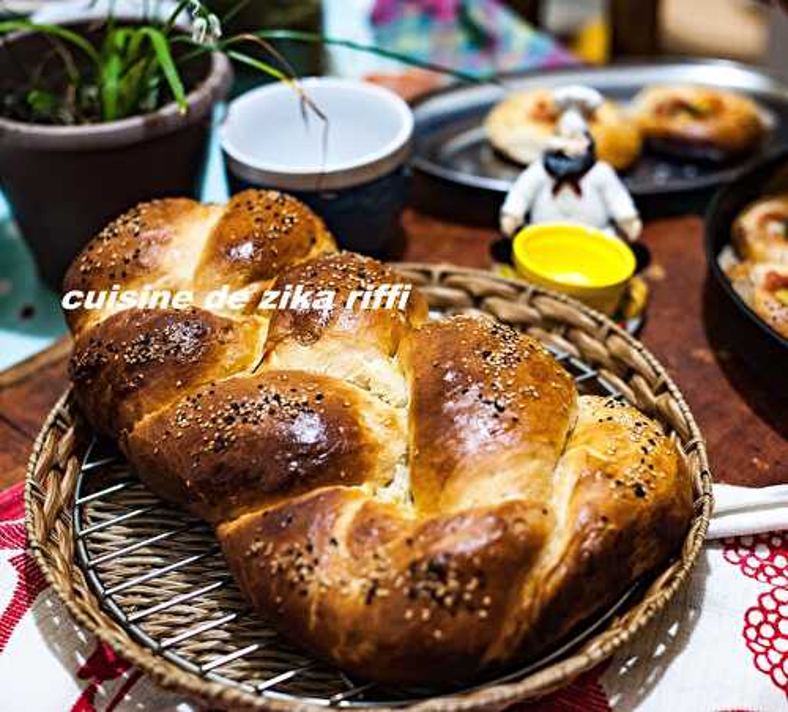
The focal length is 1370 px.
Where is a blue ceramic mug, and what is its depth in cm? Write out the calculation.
Pixel: (327, 153)
Endpoints: (229, 107), (405, 192)
Span in the image = √((405 - 229)² + (192 - 107)²) = 195 px
Real span ≈ 11.4 cm
Distance from the camera = focal length × real span / span in the image = 1370 × 11.4 / 195 = 80.1 cm
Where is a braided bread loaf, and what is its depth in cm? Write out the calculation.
Pixel: (369, 446)
Endpoints: (66, 276), (620, 593)
Span in the image = √((620 - 66)² + (593 - 276)²) = 638 px
Real span ≈ 27.8 cm
Distance from the camera = focal length × real span / span in the image = 1370 × 27.8 / 638 = 59.7 cm
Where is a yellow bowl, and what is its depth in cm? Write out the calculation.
Pixel: (576, 262)
Endpoints: (514, 241), (628, 281)
Span in the image = √((628 - 514)² + (281 - 241)²) = 121 px
Real span ≈ 6.7 cm
Distance from the camera = focal length × real span / span in the image = 1370 × 6.7 / 121 = 75.9 cm
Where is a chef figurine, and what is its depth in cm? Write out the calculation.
Pixel: (571, 177)
Endpoints: (571, 87), (572, 222)
Span in the image = √((572 - 571)² + (222 - 87)²) = 135 px
Real span ≈ 7.6 cm
Distance from the camera = focal length × real span / span in the image = 1370 × 7.6 / 135 = 77.1 cm
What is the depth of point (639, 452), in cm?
59.6
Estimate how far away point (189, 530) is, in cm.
64.3
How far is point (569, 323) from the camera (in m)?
0.715
